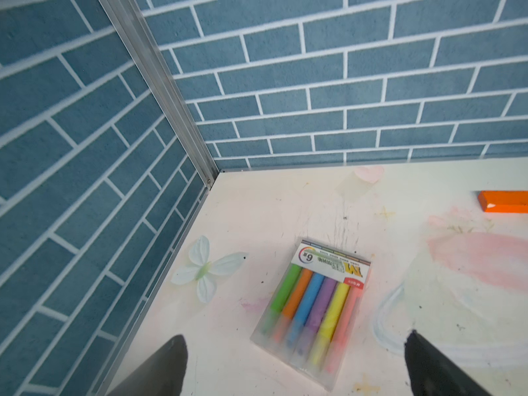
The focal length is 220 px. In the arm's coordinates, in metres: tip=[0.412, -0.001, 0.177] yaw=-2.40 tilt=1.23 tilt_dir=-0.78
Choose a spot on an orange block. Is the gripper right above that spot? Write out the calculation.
Orange block: pixel (497, 201)
Spot straight below the gripper: (321, 392)
Gap right in the picture: about 0.259 m
Gap up in the picture: about 0.191 m
Picture right, in the arm's axes = (cos(yaw), sin(yaw)) = (cos(-2.40), sin(-2.40)) = (-0.737, -0.675)
Picture up, in the arm's axes = (-sin(yaw), cos(yaw)) = (0.675, -0.737)
Move = gap right * picture right + gap up * picture up = 0.259 * (-0.737, -0.675) + 0.191 * (0.675, -0.737) = (-0.062, -0.316) m
Target = tip + move = (0.412, -0.001) + (-0.062, -0.316) = (0.350, -0.317) m
Distance to move = sqrt((-0.062)^2 + (-0.316)^2) = 0.322 m
Lined up (within 0.02 m)? 0.322 >= 0.02, so no
